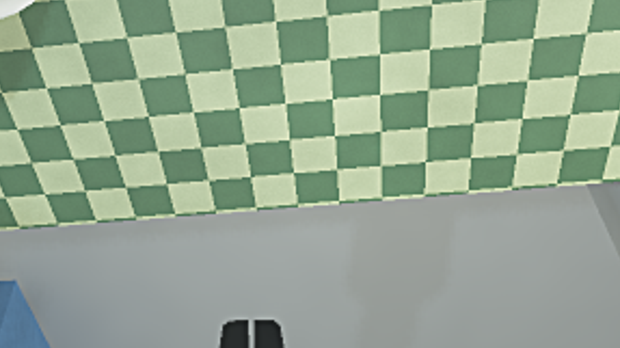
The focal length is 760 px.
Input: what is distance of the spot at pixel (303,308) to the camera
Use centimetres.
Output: 155.6 centimetres
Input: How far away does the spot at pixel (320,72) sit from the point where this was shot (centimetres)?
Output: 32.4 centimetres
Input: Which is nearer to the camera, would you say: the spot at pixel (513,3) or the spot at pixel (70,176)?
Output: The spot at pixel (513,3)
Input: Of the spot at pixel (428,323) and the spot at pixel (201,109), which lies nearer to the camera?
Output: The spot at pixel (201,109)
